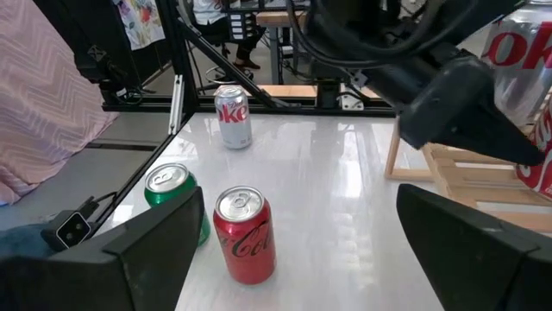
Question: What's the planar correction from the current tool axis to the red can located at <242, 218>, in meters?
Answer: 0.043 m to the left; 0.111 m down

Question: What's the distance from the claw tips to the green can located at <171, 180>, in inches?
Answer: 10.9 in

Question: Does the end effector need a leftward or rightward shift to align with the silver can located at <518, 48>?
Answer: Right

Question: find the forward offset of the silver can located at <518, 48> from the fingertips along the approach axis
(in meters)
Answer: 0.119 m

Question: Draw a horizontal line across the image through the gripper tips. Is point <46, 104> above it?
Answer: Yes

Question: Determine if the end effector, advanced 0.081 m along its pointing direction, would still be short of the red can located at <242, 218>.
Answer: Yes

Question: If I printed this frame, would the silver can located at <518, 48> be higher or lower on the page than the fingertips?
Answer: Higher

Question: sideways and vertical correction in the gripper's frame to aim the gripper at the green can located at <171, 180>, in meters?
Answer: 0.140 m to the left; 0.098 m down

